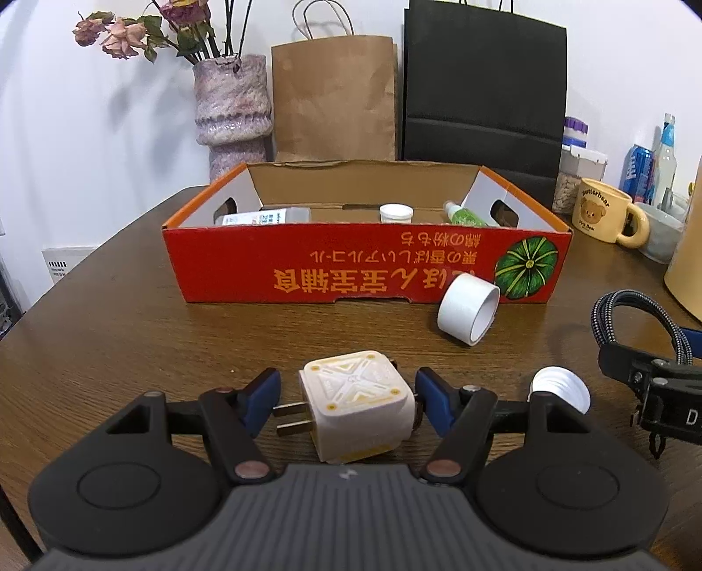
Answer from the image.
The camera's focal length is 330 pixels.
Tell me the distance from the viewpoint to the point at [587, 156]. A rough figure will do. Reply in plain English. The distance between the lens and the point at [587, 156] is 386 millimeters.
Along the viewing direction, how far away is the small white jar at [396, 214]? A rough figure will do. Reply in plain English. The camera is separated from the small white jar at [396, 214] by 373 millimeters.
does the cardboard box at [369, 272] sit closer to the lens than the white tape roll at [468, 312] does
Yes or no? no
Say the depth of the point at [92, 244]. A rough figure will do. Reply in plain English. The distance between the camera and the point at [92, 244] comes out to 729 millimeters.
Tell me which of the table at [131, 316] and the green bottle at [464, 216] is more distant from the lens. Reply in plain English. Of the table at [131, 316] and the green bottle at [464, 216], the more remote from the camera is the green bottle.
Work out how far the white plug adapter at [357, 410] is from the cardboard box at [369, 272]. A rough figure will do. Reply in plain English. The direct distance between the white plug adapter at [357, 410] and the cardboard box at [369, 272] works out to 135 millimeters.
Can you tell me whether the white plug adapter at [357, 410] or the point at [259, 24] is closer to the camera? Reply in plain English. Between the white plug adapter at [357, 410] and the point at [259, 24], the one closer to the camera is the white plug adapter at [357, 410].
